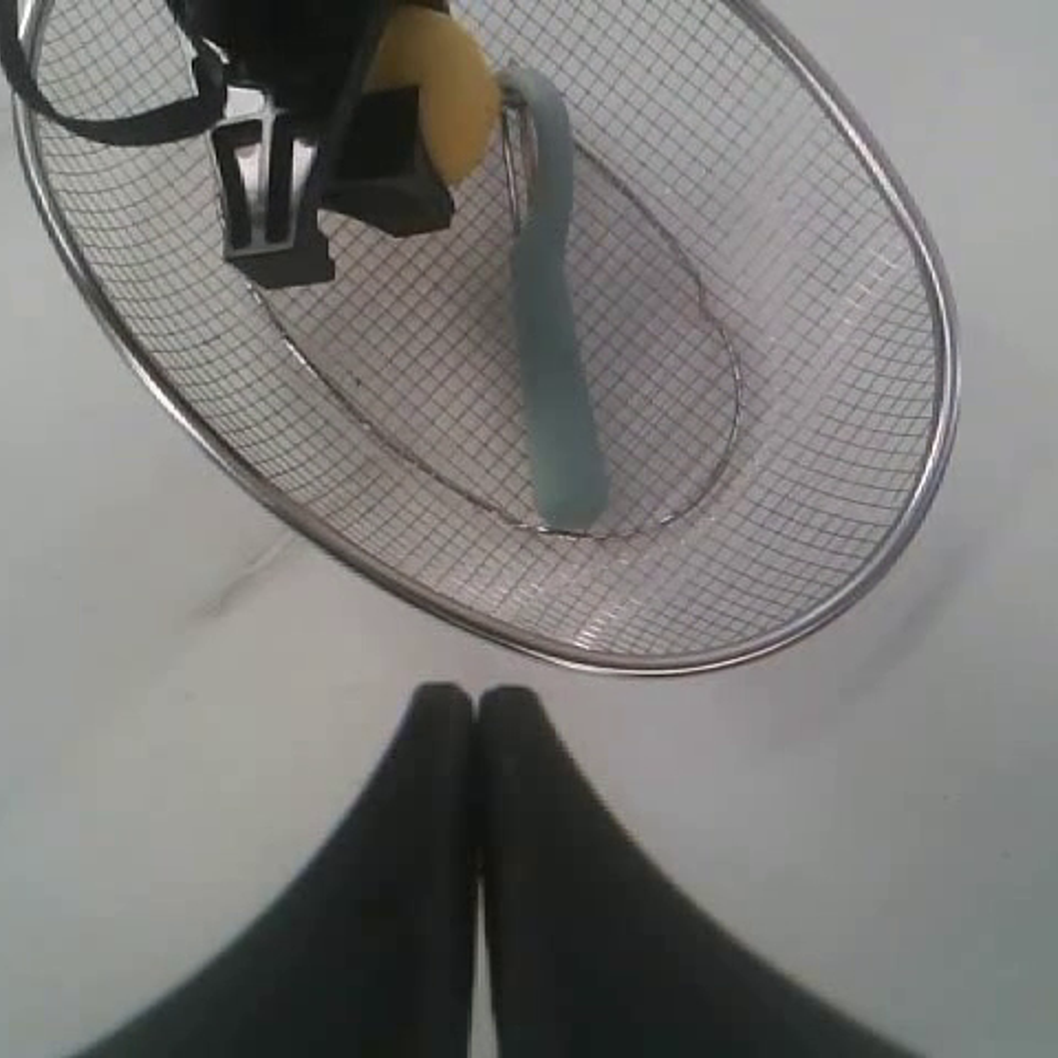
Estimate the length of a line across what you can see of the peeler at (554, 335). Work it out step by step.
Actual size ≈ 15.9 cm
Edge pixels: (526, 69), (575, 532)
Size in pixels = √((575 − 526)² + (532 − 69)²) = 466 px
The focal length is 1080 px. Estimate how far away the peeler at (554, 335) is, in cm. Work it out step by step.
Distance from the camera = focal length × actual size / size in pixels = 1080 × 15.9 / 466 = 36.8 cm
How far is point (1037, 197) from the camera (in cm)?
40.0
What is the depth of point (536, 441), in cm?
36.3
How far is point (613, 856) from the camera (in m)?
0.083
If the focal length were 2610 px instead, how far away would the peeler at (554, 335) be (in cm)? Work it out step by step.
Distance from the camera = focal length × actual size / size in pixels = 2610 × 15.9 / 466 = 89.1 cm
